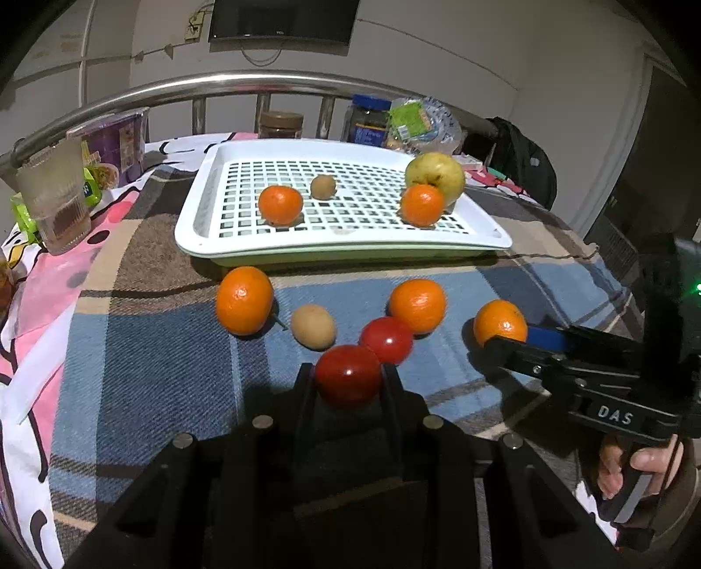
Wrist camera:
**Report the depth value at pixel <274, 283>. No need to be exact. Spell it out.**
Nineteen centimetres.

**what is the distance from camera to pixel <501, 199> minus the distance to pixel <241, 349>
No need to be exact. Spell it out.**
Thirty-two centimetres.

**Guess how far pixel <142, 336> is from the lens. No need to be exact. Spell it out.**
Thirteen centimetres.

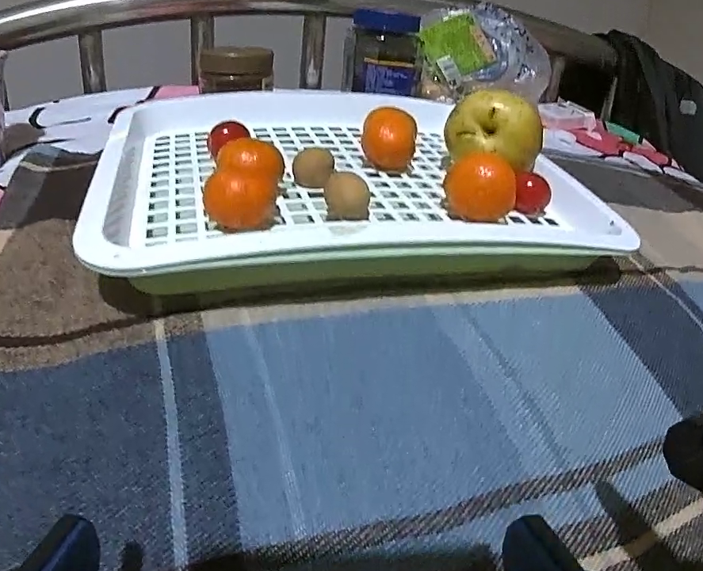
**Report the depth value at pixel <548, 371>. No need to be exact. Spell it out.**
Twenty-one centimetres.

**what is the distance from camera to pixel <513, 340> minus the distance to pixel <317, 388>
No need to be exact. Spell it out.**
Four centimetres.

**Guess how far pixel <126, 158> is from the lens. No need to be exact. Spell it out.**
Twenty-eight centimetres.

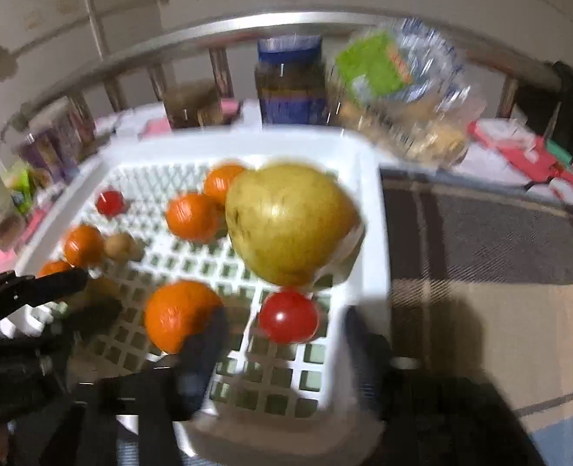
**Report the depth value at pixel <96, 125>. No need to be exact. Spell it out.**
Forty-three centimetres.

**what is the distance from camera to pixel <464, 102> minus the distance to pixel <325, 200>
No need to be exact. Spell it out.**
Ten centimetres.

**Guess how far pixel <257, 219> is from the lens. No need to be exact. Spell it out.**
Eleven centimetres.

